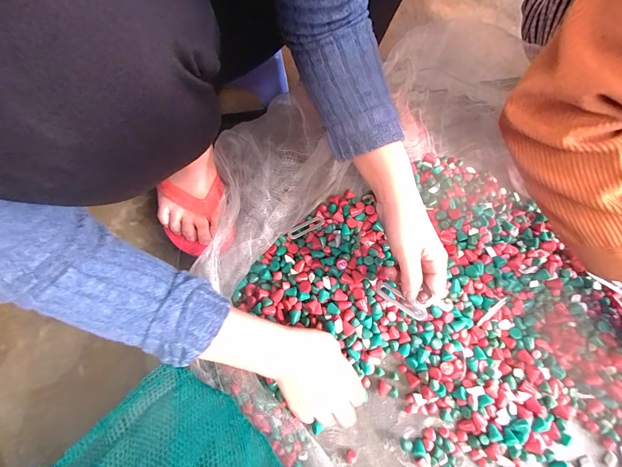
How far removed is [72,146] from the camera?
0.114 m

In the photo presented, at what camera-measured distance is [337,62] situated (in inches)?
11.51

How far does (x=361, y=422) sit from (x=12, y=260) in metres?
0.360

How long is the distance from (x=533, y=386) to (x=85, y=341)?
0.548 metres

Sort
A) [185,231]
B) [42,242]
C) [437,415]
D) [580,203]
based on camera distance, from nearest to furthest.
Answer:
[42,242] → [580,203] → [437,415] → [185,231]

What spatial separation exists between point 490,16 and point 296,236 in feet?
2.934

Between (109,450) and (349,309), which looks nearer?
(109,450)

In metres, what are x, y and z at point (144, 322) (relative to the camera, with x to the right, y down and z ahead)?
(-0.133, 0.071, 0.239)

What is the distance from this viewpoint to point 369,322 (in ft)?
1.239

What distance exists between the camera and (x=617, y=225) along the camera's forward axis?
27.5cm

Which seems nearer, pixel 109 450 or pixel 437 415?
pixel 109 450

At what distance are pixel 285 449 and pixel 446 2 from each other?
113.2cm

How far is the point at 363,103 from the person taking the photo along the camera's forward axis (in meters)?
0.298

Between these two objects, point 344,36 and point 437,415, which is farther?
point 437,415

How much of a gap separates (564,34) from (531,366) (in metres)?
0.349

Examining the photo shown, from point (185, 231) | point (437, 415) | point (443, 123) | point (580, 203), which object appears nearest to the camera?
point (580, 203)

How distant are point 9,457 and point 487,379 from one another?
21.75 inches

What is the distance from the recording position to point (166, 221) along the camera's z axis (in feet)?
1.325

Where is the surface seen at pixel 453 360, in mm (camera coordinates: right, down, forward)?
(171, 152, 369)

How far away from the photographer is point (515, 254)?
1.320 ft

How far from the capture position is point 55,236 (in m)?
0.212

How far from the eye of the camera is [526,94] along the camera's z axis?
26.7cm

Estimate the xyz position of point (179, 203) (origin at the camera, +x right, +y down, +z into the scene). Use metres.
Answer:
(-0.177, -0.040, 0.401)
